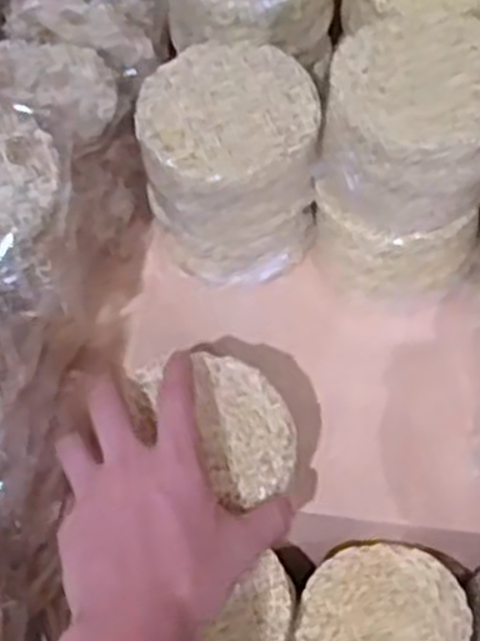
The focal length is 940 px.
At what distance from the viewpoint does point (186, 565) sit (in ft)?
1.502

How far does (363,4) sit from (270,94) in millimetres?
93

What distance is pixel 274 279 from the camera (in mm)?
719

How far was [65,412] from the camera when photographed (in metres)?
0.598

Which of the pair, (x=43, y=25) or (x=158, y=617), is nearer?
(x=158, y=617)

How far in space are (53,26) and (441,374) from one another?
1.267ft

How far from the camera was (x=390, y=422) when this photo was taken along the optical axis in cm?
65.5

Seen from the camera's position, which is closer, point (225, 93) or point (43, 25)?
point (225, 93)

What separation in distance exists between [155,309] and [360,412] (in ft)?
0.562

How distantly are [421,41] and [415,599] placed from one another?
364 mm

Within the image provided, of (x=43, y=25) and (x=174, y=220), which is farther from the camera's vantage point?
(x=43, y=25)

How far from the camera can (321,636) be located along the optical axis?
1.994 ft

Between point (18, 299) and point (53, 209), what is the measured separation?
0.189ft

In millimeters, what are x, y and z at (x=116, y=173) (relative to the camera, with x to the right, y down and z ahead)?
(-93, -111, 732)

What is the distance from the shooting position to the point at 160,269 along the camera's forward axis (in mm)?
723

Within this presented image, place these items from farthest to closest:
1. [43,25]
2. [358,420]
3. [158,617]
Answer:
[43,25] > [358,420] > [158,617]

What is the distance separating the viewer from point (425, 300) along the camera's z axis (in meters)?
0.693

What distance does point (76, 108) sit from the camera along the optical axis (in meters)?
0.681

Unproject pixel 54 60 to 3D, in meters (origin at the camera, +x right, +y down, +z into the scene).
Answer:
(-0.136, -0.190, 0.721)

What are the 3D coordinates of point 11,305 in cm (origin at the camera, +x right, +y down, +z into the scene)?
(-13.3, -0.8, 56.3)

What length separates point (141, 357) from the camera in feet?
2.249

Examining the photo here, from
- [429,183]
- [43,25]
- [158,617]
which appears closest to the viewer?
[158,617]

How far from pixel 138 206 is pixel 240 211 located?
0.445 ft
